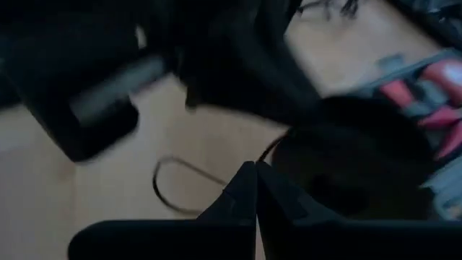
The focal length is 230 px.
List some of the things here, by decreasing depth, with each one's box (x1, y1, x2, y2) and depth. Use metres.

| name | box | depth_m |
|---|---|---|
| red tool handle | [380, 80, 416, 108] | 0.280 |
| red tool handle | [418, 105, 461, 129] | 0.254 |

